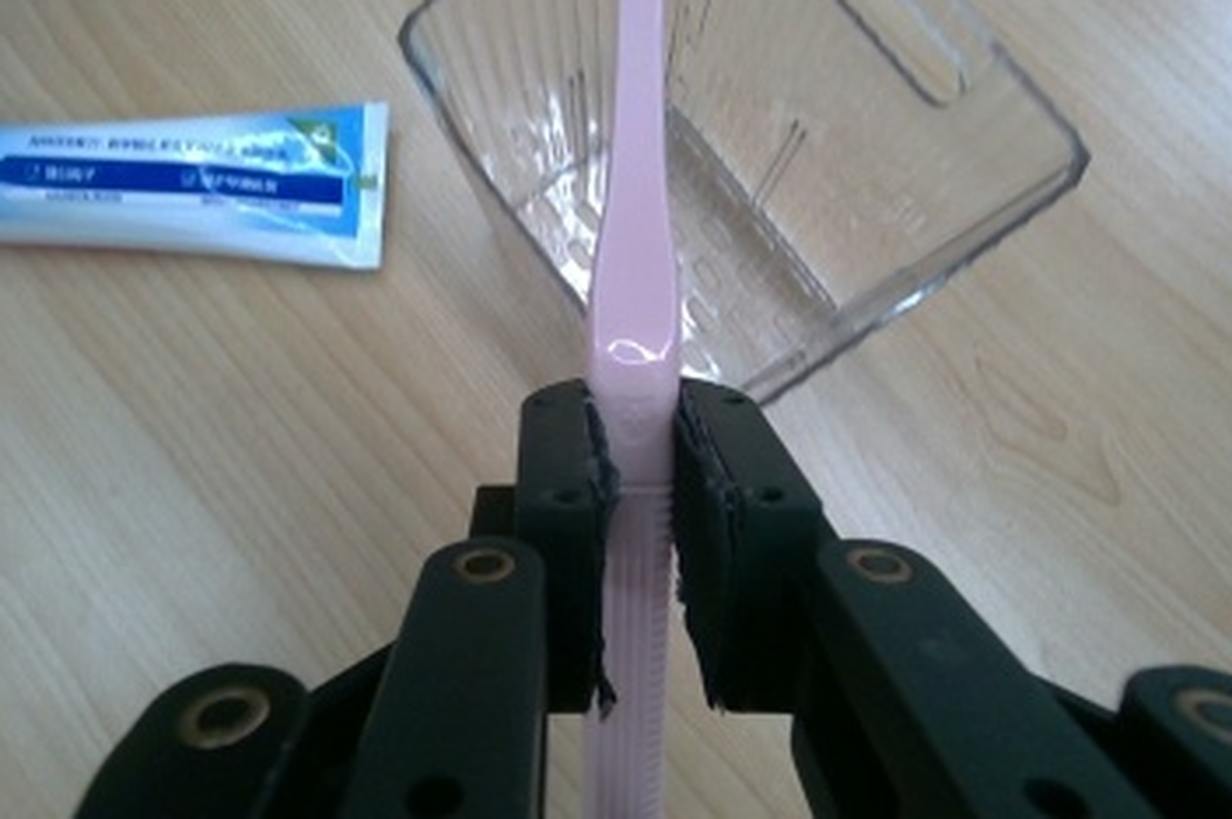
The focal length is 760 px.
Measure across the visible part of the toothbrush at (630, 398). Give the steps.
Real size ≈ 1.0 cm
Edge pixels: (592, 398), (676, 399)
Apparent size = √((676 - 592)² + (399 - 398)²) = 84 px
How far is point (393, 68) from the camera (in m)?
0.27
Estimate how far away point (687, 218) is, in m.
0.26
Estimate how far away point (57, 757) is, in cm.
24.3
